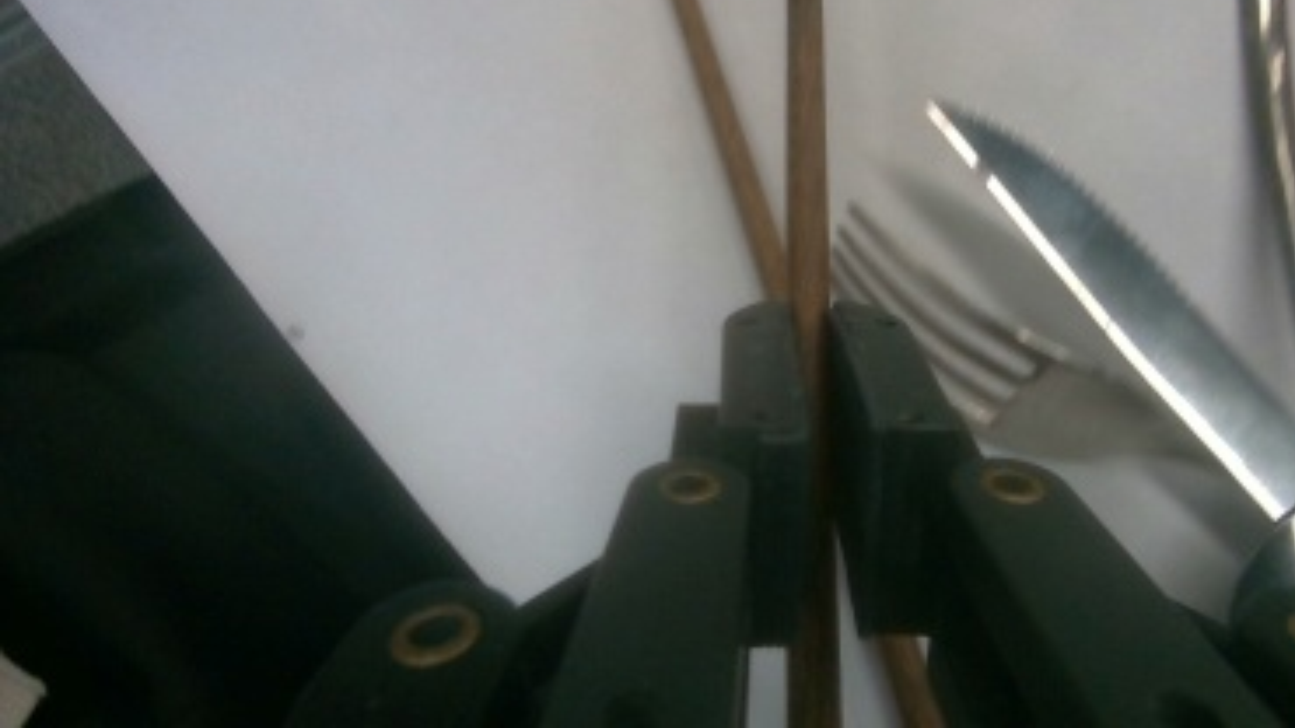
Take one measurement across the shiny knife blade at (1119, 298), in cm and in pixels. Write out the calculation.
Real size ≈ 1.3 cm
Endpoints: (1095, 320), (1156, 267)
Apparent size = √((1156 − 1095)² + (320 − 267)²) = 81 px
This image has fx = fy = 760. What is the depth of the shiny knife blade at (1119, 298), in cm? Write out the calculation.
Depth = focal length × real size / apparent size = 760 × 1.3 / 81 = 12.2 cm
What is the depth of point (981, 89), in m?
0.163
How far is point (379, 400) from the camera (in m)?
0.139
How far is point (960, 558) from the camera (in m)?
0.065
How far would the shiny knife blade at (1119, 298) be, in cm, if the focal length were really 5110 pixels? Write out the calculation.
Depth = focal length × real size / apparent size = 5110 × 1.3 / 81 = 82.0 cm
